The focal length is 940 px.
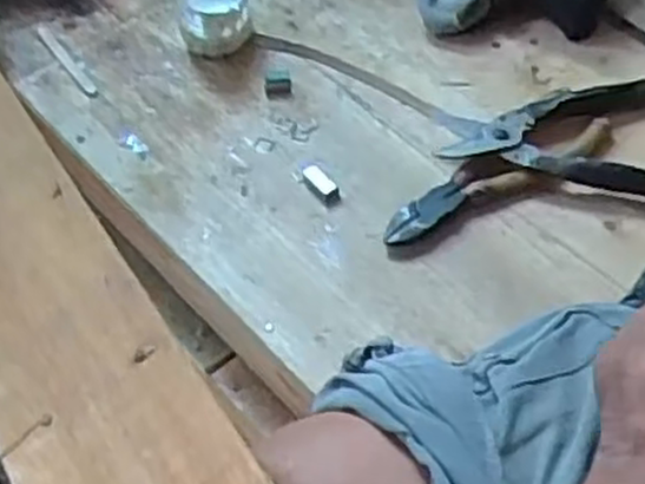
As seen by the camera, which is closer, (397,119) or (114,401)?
(114,401)

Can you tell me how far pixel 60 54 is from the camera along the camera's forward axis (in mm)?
683

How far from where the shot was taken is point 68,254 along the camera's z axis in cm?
39.9

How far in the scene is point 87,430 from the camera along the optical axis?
1.106ft

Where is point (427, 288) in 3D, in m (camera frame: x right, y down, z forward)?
(0.062, 0.028, 0.552)

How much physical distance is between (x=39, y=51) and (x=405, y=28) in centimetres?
26.3

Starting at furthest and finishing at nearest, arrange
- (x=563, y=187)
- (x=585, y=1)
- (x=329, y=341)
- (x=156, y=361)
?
(x=585, y=1) → (x=563, y=187) → (x=329, y=341) → (x=156, y=361)

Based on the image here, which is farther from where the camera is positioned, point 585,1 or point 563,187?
point 585,1

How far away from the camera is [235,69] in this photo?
0.666 m

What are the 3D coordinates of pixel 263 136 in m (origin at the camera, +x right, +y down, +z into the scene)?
(-0.039, -0.070, 0.631)

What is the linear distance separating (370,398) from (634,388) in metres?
0.141

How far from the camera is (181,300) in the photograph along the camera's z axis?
62.9cm

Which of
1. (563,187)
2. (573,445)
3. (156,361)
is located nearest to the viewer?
(573,445)

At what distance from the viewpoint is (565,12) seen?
2.191ft

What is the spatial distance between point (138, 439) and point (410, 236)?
10.82 inches

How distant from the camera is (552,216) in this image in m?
0.579

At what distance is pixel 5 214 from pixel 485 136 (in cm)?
30.0

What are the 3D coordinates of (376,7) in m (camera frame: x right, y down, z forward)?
(0.040, -0.171, 0.699)

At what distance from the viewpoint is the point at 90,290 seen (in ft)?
1.249

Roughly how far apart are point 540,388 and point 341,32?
0.416 meters

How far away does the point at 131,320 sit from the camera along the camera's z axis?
1.202 feet

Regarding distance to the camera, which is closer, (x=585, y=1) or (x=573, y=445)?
(x=573, y=445)

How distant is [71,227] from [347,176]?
0.765 ft
